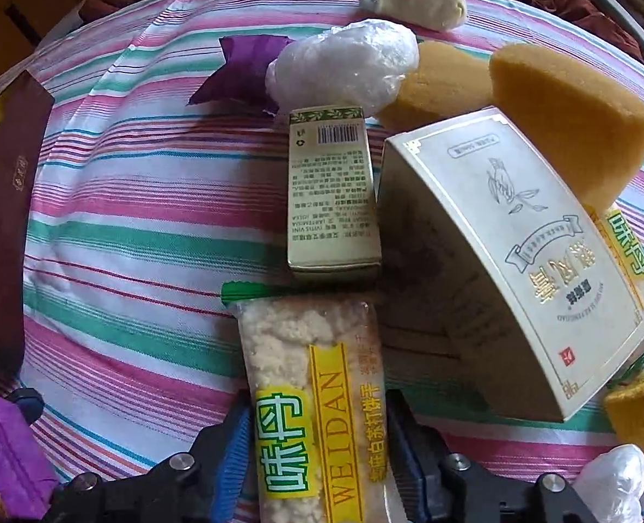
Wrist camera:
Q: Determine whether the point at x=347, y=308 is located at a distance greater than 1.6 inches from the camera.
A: yes
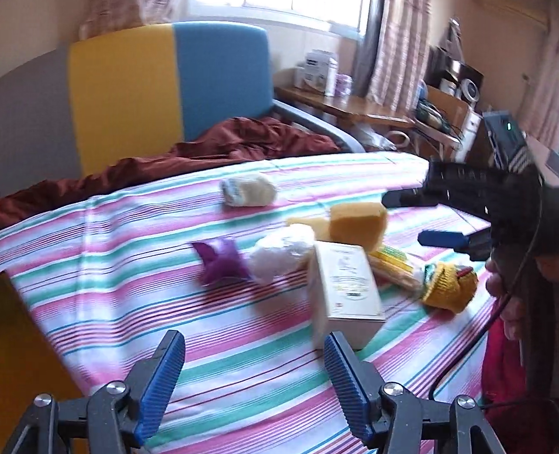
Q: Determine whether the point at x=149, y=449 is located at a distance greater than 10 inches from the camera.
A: no
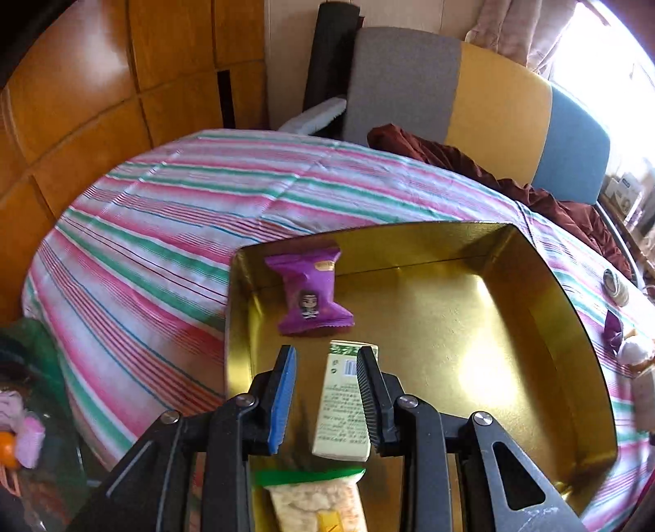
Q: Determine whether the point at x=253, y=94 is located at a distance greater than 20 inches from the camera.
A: yes
